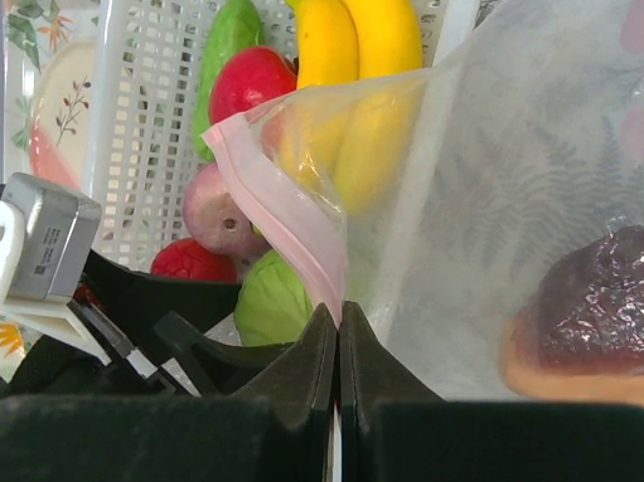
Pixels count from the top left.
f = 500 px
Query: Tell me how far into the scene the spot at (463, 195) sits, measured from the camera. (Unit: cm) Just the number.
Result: 32.1
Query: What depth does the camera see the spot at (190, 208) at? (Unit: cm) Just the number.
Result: 36.3
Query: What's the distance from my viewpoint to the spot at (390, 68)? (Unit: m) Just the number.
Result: 0.277
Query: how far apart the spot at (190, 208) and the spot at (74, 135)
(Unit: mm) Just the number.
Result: 262
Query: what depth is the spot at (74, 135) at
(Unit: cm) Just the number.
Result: 54.1
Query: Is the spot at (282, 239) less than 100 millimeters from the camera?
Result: no
